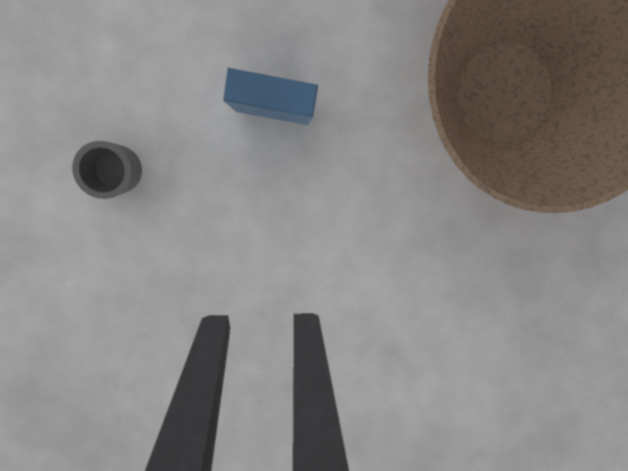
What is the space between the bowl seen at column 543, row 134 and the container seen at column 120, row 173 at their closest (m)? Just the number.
0.18
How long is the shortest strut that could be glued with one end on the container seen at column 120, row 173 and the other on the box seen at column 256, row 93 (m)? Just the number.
0.07
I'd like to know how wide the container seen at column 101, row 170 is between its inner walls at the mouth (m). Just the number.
0.03
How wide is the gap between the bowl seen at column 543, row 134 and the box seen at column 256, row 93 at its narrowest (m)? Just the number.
0.06
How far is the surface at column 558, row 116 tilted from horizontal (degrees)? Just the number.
61
